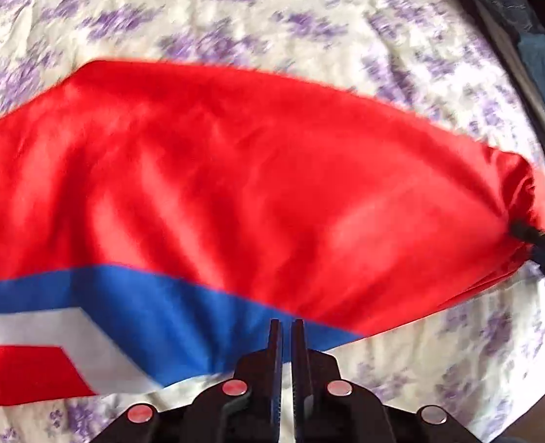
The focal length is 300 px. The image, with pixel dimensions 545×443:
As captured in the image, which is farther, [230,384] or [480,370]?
[480,370]

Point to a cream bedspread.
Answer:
(240, 13)

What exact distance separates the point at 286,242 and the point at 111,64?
0.164 m

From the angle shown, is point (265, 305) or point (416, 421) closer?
point (416, 421)

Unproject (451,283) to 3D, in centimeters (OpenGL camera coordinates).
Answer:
(13.2, -4.3, -19.0)

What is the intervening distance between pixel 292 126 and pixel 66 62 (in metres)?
0.178

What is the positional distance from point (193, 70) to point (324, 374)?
0.182 m

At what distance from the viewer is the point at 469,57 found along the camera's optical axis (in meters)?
0.300

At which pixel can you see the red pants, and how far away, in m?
(201, 189), 0.162 m

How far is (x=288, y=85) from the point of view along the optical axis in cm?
18.7

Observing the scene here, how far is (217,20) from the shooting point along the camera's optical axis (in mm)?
199

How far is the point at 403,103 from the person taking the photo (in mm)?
228

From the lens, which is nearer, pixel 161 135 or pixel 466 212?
pixel 161 135

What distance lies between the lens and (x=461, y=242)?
0.201 meters

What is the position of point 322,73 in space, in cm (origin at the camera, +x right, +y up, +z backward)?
(3.6, 11.4, -20.7)

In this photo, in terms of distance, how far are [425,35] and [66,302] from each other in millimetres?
425

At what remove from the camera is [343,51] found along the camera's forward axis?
0.723 ft

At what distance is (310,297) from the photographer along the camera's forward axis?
0.162 m

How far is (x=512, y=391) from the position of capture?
7.42 inches
